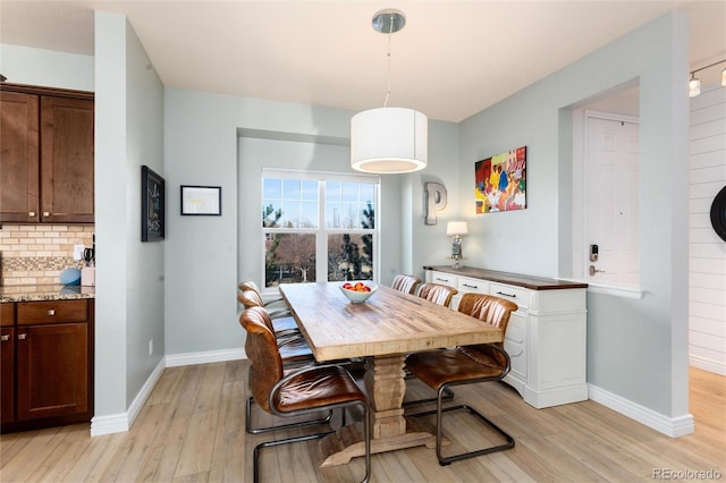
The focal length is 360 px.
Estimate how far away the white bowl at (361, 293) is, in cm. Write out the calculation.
Edge pixels: (339, 288), (377, 288)
Physical size ≈ 28.4 cm
Apparent size = 377 - 339 = 38 px
Distance from the camera = focal length × physical size / apparent size = 360 × 28.4 / 38 = 269.1 cm
